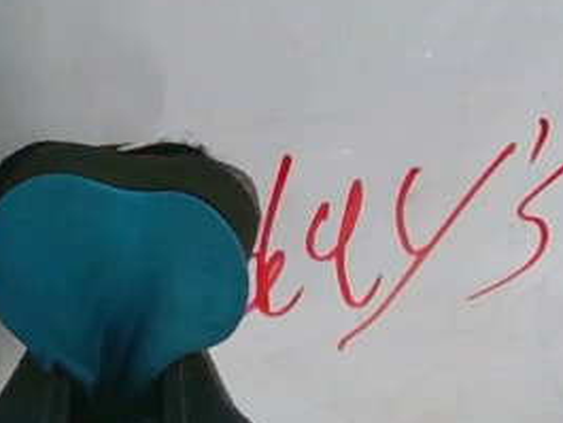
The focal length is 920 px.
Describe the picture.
A blue, rounded object with a dark layer behind it is in front of a pale board with red handwriting on it.
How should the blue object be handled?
Grip it firmly by its sides and keep its dark layer facing the board.
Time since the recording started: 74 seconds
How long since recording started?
It has been 74 seconds since the recording started.
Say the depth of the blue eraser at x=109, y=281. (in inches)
That's 4.5 inches.
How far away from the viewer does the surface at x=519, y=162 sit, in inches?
Around 7.6 inches.
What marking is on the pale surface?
It has red handwriting in slanted, cursive-looking strokes.
